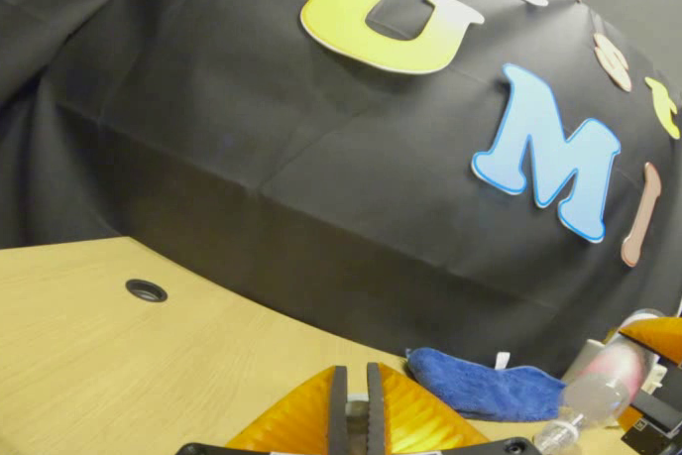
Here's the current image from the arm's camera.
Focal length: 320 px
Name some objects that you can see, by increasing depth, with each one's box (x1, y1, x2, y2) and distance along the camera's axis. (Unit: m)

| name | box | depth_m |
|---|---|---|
| blue cloth | [406, 348, 564, 422] | 0.417 |
| blue letter M | [472, 63, 621, 243] | 0.534 |

